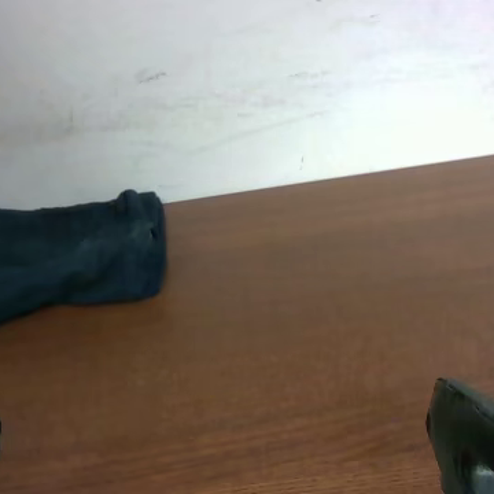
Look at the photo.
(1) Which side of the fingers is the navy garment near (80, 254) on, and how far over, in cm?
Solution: left by 14cm
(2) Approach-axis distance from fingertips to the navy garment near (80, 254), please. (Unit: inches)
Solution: 13in
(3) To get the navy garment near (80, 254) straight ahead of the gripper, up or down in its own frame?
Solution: down
